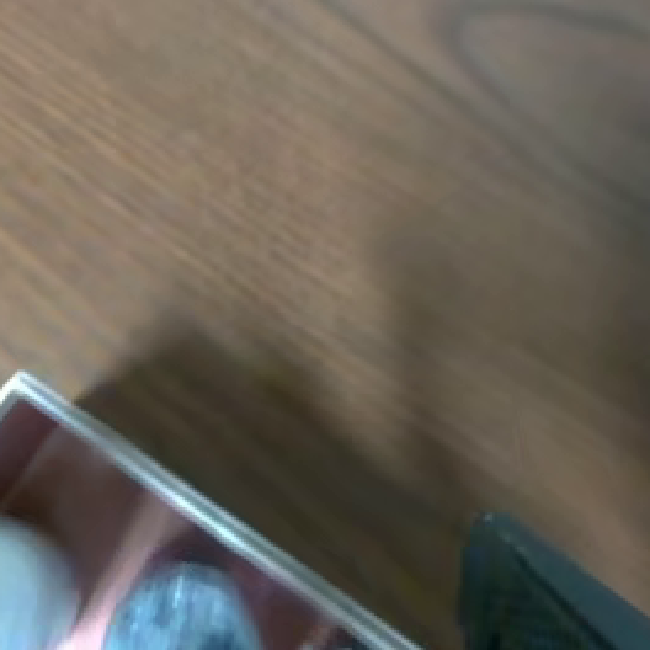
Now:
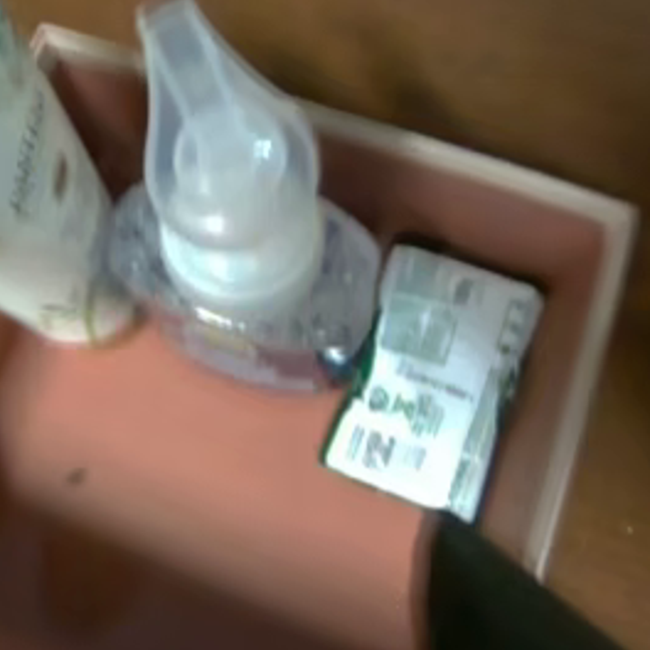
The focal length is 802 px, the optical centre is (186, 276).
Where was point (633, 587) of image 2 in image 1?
out of view
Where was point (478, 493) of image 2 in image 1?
out of view
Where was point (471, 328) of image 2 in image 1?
out of view
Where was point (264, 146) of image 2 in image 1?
out of view
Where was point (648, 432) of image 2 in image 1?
out of view
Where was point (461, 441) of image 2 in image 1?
out of view
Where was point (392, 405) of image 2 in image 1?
out of view
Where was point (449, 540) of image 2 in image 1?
on the gripper
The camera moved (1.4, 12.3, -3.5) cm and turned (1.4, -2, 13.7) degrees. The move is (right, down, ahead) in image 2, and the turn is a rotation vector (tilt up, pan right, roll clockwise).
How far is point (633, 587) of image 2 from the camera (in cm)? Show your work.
Match in image 1: out of view, so can't triangulate
Estimated depth ≈ 28.0 cm
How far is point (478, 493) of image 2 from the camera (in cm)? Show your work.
Match in image 1: out of view, so can't triangulate
Estimated depth ≈ 27.2 cm
